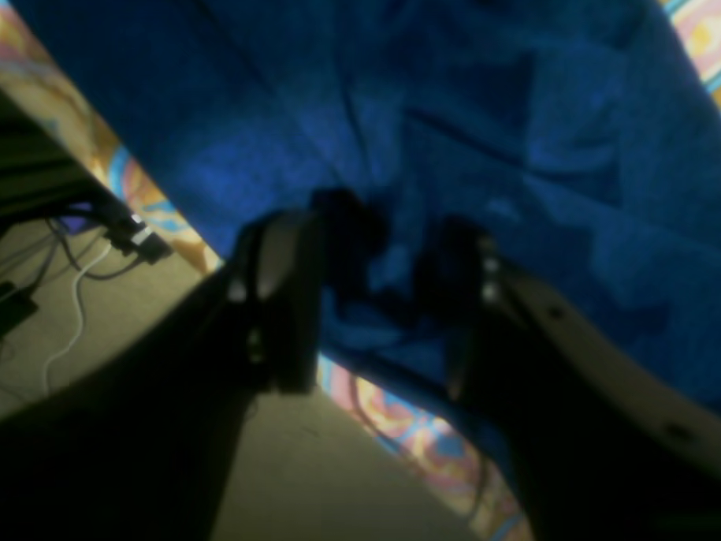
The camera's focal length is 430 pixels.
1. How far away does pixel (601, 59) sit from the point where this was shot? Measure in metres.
about 0.123 metres
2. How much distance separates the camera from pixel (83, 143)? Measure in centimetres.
about 15.1 centimetres
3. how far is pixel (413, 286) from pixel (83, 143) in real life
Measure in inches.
about 4.9 inches
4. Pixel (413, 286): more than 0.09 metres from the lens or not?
yes
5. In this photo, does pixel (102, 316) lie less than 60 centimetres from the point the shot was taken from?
no
